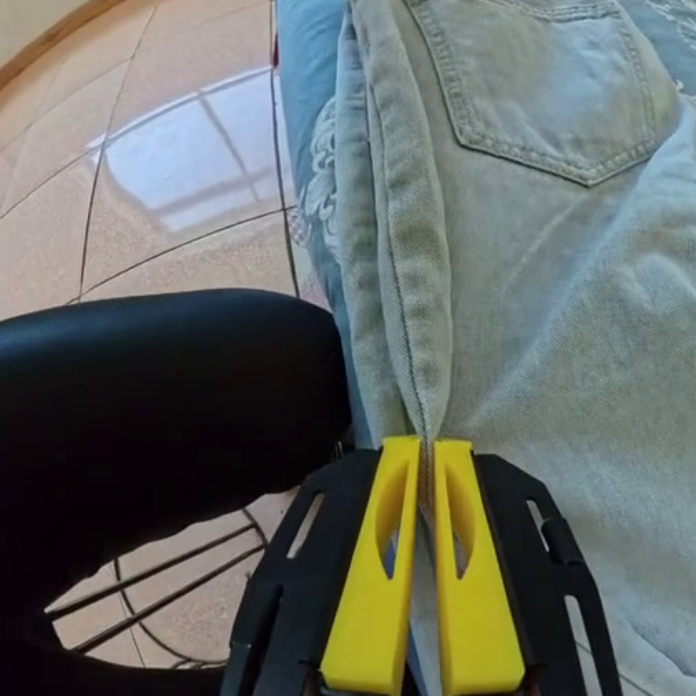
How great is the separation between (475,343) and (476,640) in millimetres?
147

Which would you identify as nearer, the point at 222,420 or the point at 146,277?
the point at 222,420

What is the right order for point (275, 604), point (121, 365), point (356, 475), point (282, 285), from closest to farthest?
1. point (275, 604)
2. point (356, 475)
3. point (121, 365)
4. point (282, 285)

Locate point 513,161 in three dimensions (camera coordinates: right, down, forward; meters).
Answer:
(0.096, -0.122, 0.219)

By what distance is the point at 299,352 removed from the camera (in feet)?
0.758

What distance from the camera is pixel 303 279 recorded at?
0.818 meters

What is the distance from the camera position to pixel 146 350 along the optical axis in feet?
0.661

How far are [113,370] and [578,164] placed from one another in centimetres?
29.8

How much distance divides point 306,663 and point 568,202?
25.2cm

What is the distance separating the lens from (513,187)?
21.3 centimetres

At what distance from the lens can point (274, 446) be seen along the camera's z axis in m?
0.223

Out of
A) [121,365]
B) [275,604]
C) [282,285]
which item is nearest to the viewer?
[275,604]

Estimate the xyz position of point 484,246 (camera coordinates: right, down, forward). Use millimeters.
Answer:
(71, -57, 200)

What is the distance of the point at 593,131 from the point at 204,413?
12.02 inches

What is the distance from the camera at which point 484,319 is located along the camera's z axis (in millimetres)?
185

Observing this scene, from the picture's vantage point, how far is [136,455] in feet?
0.631

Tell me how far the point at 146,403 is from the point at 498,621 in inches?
7.77

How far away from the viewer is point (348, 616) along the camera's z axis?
5.9 cm

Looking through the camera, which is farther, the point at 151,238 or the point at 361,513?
the point at 151,238

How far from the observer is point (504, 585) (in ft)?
0.200

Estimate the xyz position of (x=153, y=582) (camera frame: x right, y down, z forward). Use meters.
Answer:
(-0.481, 0.500, 0.730)

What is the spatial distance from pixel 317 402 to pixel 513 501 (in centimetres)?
16.1
